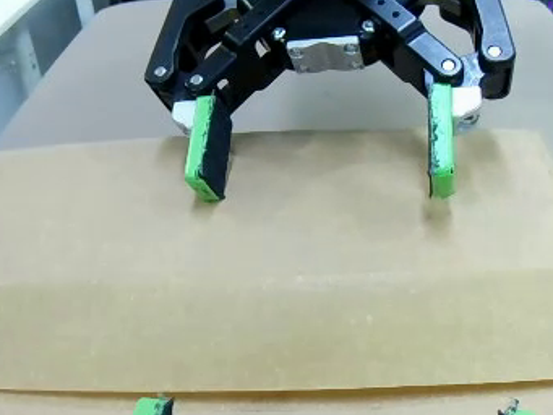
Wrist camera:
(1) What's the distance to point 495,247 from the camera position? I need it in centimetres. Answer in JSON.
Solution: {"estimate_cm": 20.6}
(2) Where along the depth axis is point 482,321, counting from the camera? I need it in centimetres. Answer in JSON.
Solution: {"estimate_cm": 18.1}
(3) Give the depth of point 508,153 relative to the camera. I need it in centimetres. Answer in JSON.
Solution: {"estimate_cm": 25.1}
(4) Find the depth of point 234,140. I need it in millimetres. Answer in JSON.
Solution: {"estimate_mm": 277}
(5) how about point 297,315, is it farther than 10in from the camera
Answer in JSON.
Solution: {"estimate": false}
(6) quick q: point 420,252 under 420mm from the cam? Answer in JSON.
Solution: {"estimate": true}
